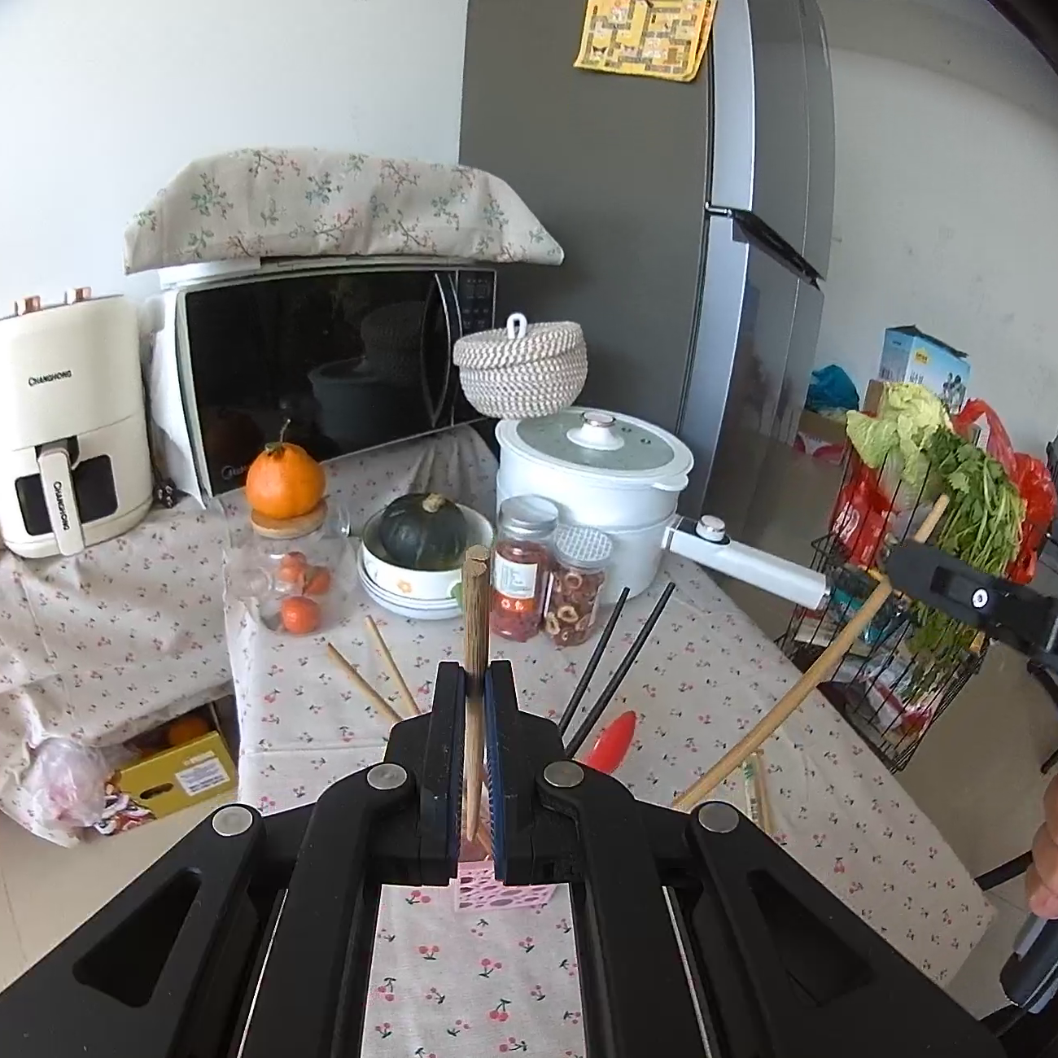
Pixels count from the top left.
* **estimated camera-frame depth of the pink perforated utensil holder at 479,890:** 26.5 centimeters.
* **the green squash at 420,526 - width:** 10.0 centimeters.
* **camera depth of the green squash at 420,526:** 53.8 centimeters.
